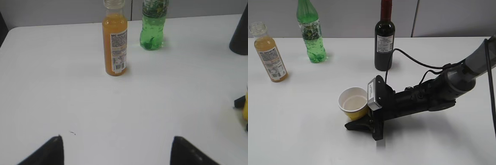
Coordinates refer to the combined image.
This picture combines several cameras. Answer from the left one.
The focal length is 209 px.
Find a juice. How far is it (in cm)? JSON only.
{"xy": [153, 25], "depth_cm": 52.3}
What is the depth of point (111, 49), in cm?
44.9
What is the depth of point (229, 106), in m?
0.433
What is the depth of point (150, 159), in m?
0.361
